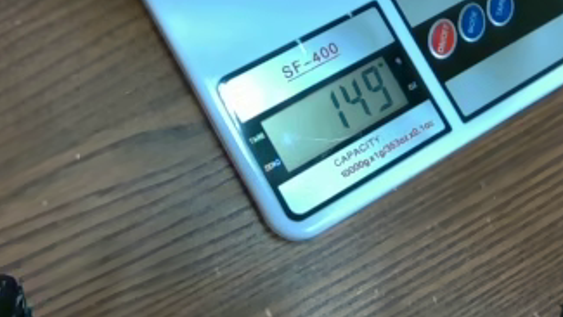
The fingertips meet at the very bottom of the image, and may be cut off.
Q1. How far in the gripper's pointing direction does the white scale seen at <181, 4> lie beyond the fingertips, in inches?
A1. 5.0 inches.

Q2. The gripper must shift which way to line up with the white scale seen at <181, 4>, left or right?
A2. Left.

